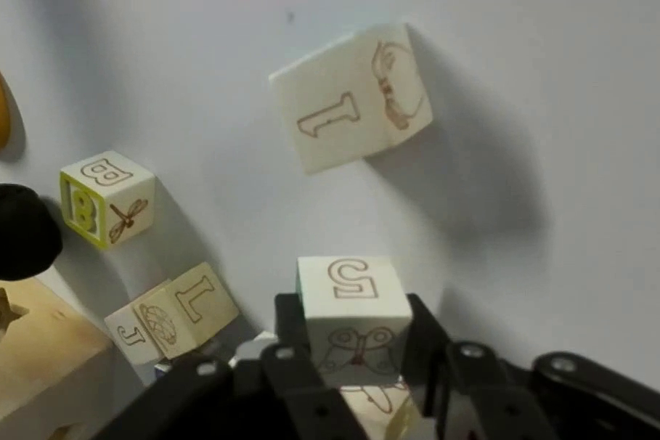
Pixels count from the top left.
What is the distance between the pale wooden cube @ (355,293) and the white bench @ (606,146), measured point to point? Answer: approx 7.4cm
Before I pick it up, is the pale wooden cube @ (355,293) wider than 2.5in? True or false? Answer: False
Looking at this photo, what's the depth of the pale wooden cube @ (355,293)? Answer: It's 15.8cm away.
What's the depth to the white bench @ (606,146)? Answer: Roughly 13.5cm.
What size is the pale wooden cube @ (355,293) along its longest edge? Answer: It's 4.1cm long.
